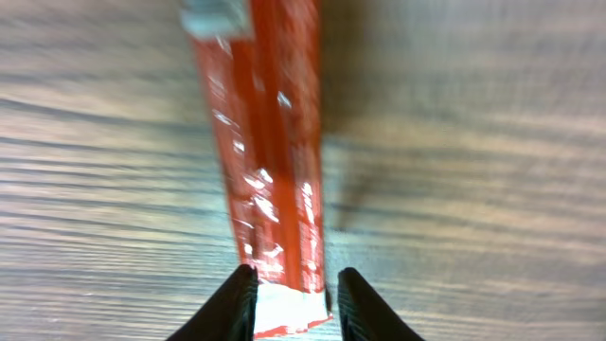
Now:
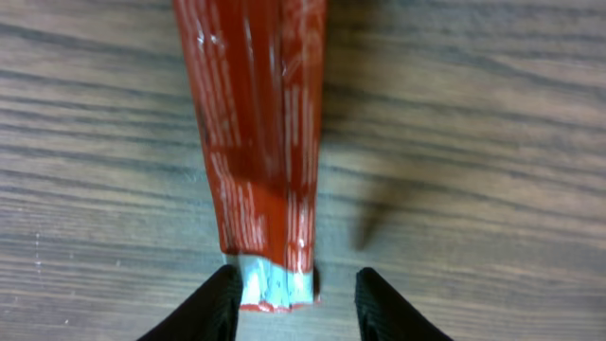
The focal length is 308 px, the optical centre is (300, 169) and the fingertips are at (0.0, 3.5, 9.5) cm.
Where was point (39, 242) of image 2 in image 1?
[89, 277]
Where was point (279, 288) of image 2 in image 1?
[295, 310]
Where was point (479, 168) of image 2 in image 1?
[457, 198]
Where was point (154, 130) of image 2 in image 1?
[185, 182]
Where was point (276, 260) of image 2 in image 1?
[292, 285]
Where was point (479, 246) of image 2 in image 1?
[468, 265]
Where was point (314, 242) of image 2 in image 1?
[324, 266]
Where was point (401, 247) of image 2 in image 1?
[398, 268]
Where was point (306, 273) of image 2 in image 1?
[318, 293]
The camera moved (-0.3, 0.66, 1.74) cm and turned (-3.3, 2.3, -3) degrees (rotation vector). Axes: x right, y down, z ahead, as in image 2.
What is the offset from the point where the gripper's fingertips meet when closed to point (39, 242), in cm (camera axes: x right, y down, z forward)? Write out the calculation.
Match in image 1: (89, 277)
Lens distortion: small
Without the rotation = (89, 277) rotated by (3.3, -2.3, 3) degrees = (69, 249)
Parallax in x = 69 − 39 = 30 px
Pixels from centre = 69 − 300 = -231 px
Depth = (focal length × move right − pixels from centre × move ahead) / parallax = (308 × (-0.3) − (-231) × 1.74) / 30 = (-92.4 − (-401.94)) / 30 = 309.54 / 30 = 10.3 cm
Right of the camera = (x − centre x) × depth / focal length = (39 − 300) × 10.3 / 308 = -8.7 cm
Down from the camera = (y − centre y) × depth / focal length = (242 − 169) × 10.3 / 308 = 2.4 cm
Offset = (right, down, depth) − fingertips = (-8.7, 2.4, 10.3) − (0.0, 3.5, 9.5) = (-8.7, -1.1, 0.8) cm
Between the fingers? no
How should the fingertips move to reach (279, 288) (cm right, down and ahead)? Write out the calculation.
Match in image 1: (295, 310)
Lens distortion: small
Without the rotation = (295, 310) rotated by (3.3, -2.3, 3) degrees = (276, 289)
Parallax in x = 276 − 279 = -3 px, too small to triangulate
Depth ≈ 9.9 cm
Right of the camera = (x − centre x) × depth / focal length = (279 − 300) × 9.9 / 308 = -0.7 cm
Down from the camera = (y − centre y) × depth / focal length = (288 − 169) × 9.9 / 308 = 3.8 cm
Offset = (right, down, depth) − fingertips = (-0.7, 3.8, 9.9) − (0.0, 3.5, 9.5) = (-0.7, 0.3, 0.4) cm
Between the fingers? yes
